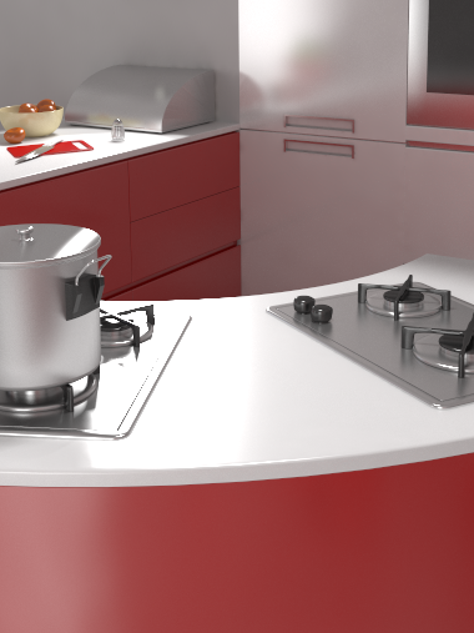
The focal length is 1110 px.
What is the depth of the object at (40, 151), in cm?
316.9
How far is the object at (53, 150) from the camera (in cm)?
322.4
